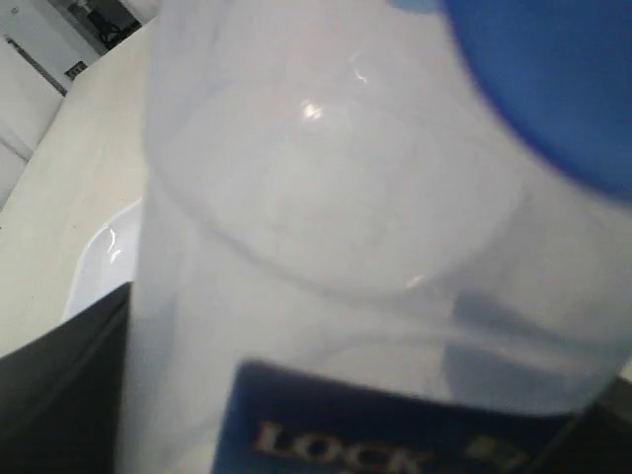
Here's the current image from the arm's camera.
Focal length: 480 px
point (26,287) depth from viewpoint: 38.4 cm
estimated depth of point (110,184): 43.5 cm
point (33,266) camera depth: 40.5 cm
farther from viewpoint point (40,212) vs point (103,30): point (103,30)
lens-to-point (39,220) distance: 47.0 cm
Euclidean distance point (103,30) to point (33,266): 334.2 cm
